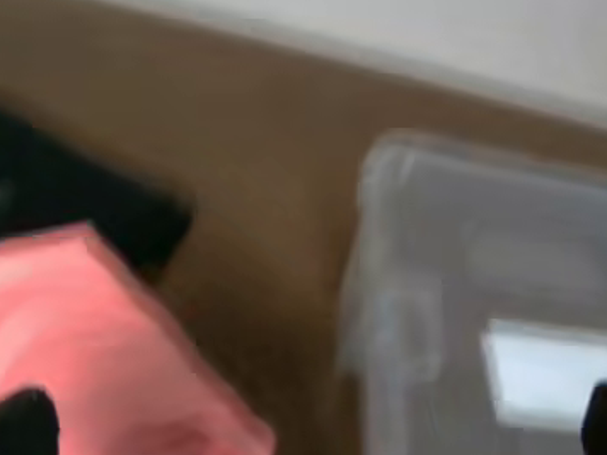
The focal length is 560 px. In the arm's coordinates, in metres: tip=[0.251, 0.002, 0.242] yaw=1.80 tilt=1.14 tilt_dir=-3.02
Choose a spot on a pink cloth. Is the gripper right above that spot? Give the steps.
Pink cloth: at (84, 370)
Spot straight below the gripper: below the picture
Error right in the picture ≈ -0.072 m
Error up in the picture ≈ 0.083 m
Picture right, in the arm's axes = (cos(yaw), sin(yaw)) = (cos(1.80), sin(1.80)) = (-0.227, 0.974)
Picture up, in the arm's axes = (-sin(yaw), cos(yaw)) = (-0.974, -0.227)
Move = error right · picture right + error up · picture up = -0.072 · (-0.227, 0.974) + 0.083 · (-0.974, -0.227) = (-0.064, -0.089) m
New position = tip + move = (0.251, 0.002) + (-0.064, -0.089) = (0.187, -0.087) m
Distance to move = √((-0.064)² + (-0.089)²) = 0.110 m
Lined up (within 0.02 m)? 0.110 ≥ 0.02, so no
